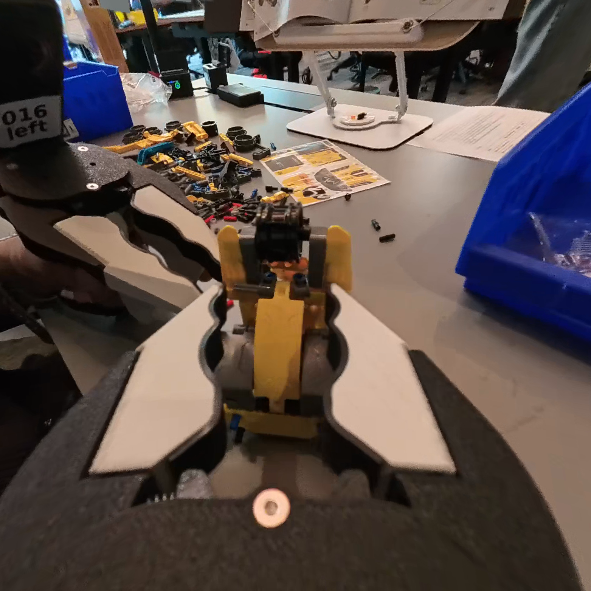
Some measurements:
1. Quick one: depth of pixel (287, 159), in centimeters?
49.8 centimeters
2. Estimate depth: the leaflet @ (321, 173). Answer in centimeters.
45.5 centimeters
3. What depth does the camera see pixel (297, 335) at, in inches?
5.6 inches
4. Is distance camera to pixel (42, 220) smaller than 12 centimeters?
no
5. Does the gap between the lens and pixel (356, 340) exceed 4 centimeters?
yes
